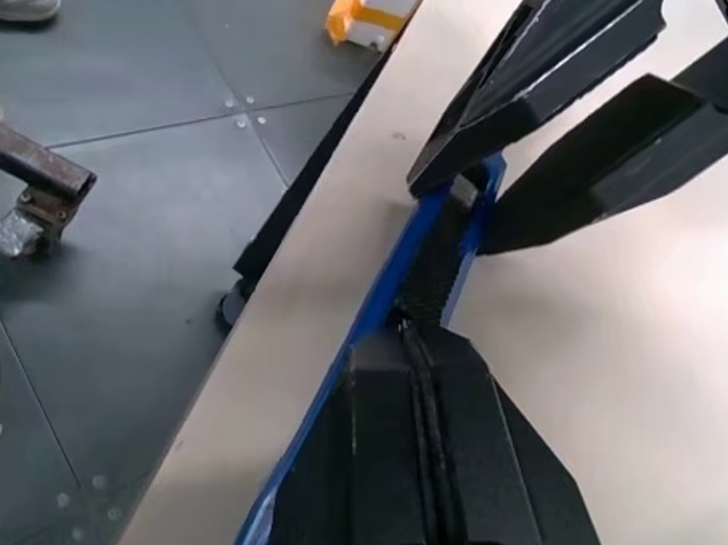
**Question:** which of pixel (x=463, y=184) and pixel (x=450, y=356) does the camera see from farther away
[a] pixel (x=463, y=184) [b] pixel (x=450, y=356)
**Answer:** [a]

**Question:** For pixel (x=330, y=259) and pixel (x=466, y=410), whose distance to the camera is larger?
[a] pixel (x=330, y=259) [b] pixel (x=466, y=410)
**Answer:** [a]

**Question:** What's the z-distance of pixel (x=429, y=32) from the camera?
[a] 34.8 cm [b] 7.4 cm [c] 75.7 cm [d] 16.0 cm
**Answer:** [d]

